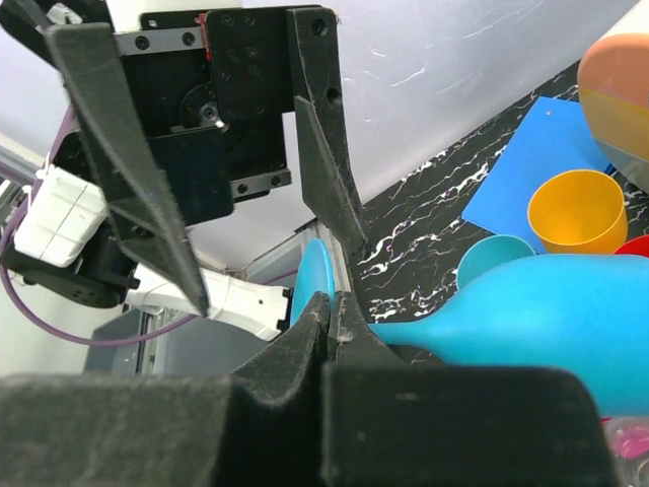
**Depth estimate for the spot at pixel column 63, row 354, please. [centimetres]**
The camera is 234.8 cm from the spot at pixel column 63, row 354.

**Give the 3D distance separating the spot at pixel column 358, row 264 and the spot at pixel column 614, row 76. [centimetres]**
Close to 48.0 cm.

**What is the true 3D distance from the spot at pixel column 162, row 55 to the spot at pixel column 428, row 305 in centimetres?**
I'd say 52.1 cm.

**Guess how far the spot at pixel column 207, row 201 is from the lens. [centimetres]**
That's 23.6 cm.

